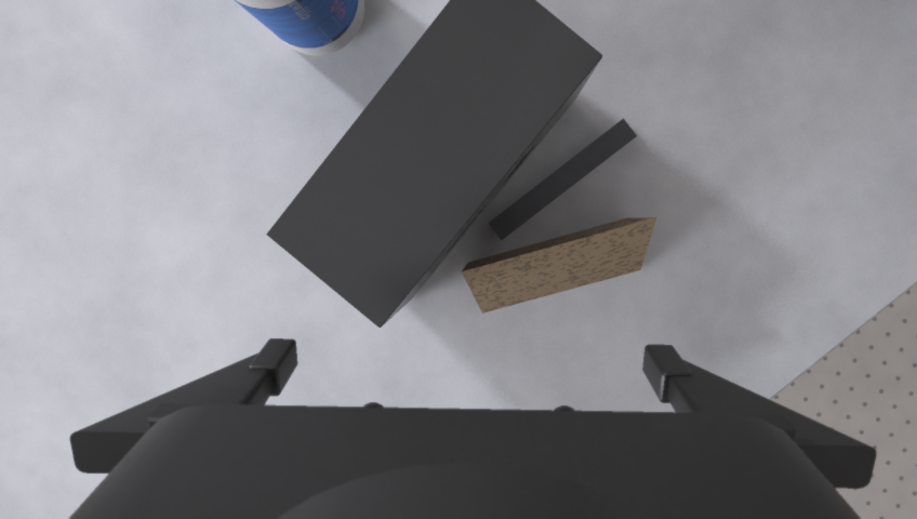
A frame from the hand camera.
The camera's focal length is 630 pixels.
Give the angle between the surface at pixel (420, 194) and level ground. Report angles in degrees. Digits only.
0
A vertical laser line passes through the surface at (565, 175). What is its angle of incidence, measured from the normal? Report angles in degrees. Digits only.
0
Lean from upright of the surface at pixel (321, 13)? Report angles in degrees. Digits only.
0
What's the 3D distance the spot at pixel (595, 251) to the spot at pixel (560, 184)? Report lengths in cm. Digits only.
5.3
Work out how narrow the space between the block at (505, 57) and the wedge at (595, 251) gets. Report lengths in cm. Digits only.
1.1
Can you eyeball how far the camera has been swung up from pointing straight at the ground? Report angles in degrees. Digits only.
5
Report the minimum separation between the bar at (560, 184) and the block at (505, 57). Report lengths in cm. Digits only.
0.6
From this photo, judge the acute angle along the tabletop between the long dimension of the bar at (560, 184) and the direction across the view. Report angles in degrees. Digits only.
38
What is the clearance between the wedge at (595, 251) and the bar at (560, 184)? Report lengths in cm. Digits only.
0.7
